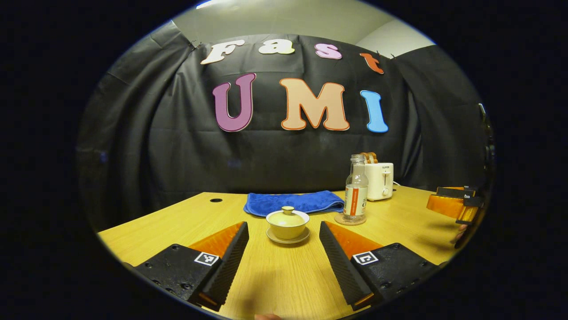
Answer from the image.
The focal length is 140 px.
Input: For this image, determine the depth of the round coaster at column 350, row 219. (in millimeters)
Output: about 318 millimeters
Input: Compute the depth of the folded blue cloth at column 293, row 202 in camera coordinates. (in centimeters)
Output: about 45.2 centimeters
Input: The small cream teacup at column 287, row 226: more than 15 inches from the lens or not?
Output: no
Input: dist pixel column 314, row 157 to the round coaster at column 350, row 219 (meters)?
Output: about 0.406 meters
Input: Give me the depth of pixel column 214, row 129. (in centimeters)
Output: about 63.2 centimeters
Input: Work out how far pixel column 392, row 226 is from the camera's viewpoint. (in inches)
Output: about 9.8 inches
